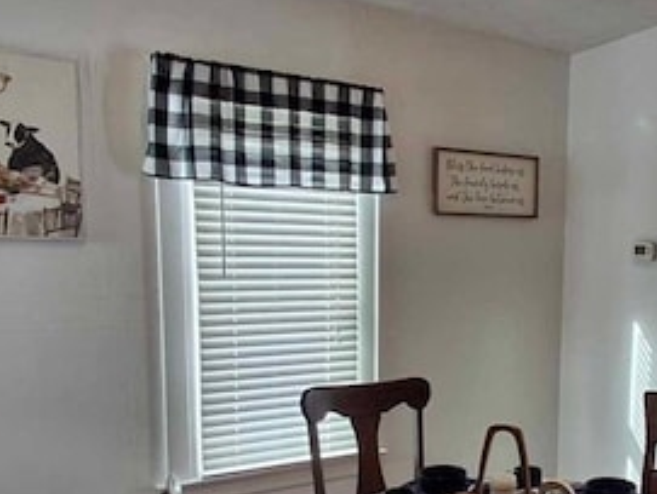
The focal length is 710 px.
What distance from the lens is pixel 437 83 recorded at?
3411mm

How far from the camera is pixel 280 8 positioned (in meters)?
3.15

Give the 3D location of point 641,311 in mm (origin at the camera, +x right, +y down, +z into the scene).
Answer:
(1511, 300, 3219)

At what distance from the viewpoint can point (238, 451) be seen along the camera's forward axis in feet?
10.1

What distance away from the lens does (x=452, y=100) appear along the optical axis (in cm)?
344

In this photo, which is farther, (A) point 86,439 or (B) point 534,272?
(B) point 534,272

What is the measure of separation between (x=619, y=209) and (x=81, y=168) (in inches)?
91.7

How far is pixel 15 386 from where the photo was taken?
9.21 ft

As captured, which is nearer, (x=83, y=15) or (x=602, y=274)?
(x=83, y=15)

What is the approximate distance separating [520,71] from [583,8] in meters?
0.58

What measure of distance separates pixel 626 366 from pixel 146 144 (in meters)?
2.32

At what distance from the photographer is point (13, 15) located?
2834mm

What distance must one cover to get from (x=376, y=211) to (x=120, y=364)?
3.97 ft

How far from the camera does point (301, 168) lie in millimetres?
3082

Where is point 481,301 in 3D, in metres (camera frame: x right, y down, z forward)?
(0.77, 0.27, 3.50)

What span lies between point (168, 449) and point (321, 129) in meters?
1.42

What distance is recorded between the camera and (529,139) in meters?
3.62

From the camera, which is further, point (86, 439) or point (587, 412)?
point (587, 412)

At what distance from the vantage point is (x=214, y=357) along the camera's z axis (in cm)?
305

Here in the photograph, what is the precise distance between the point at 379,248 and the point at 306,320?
0.46 metres

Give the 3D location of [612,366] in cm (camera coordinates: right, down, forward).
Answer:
(144, 60, 337)
